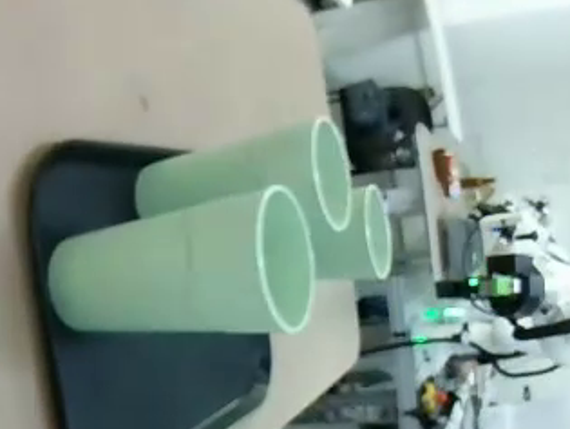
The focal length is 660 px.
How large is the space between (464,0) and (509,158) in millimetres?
1269

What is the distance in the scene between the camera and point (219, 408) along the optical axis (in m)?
0.603

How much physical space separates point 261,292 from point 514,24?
13.050 ft

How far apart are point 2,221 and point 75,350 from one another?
0.341 ft

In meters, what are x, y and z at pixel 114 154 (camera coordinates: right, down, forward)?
(-0.130, -0.048, 0.496)

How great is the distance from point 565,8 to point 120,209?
3.870 m

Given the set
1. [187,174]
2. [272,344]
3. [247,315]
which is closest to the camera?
[247,315]

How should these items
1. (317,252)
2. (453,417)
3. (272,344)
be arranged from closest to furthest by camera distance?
(317,252), (272,344), (453,417)

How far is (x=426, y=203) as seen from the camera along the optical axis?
2022 millimetres

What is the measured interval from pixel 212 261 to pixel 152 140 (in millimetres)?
245

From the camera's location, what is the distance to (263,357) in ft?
2.323

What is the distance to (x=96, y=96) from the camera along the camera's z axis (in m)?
0.499

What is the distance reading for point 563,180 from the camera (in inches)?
174.76

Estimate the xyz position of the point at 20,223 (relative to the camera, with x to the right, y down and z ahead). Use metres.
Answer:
(-0.169, 0.003, 0.401)

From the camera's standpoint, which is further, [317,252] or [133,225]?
[317,252]

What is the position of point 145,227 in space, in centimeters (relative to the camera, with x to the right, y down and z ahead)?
(-8.4, 0.7, 39.4)

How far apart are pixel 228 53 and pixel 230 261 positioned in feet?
1.502

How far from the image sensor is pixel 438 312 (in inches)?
92.10

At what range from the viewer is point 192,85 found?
2.147 ft

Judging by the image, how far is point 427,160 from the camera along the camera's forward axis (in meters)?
2.138

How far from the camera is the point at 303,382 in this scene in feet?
2.658

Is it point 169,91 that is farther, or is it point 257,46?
point 257,46

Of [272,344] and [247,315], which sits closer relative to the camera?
[247,315]
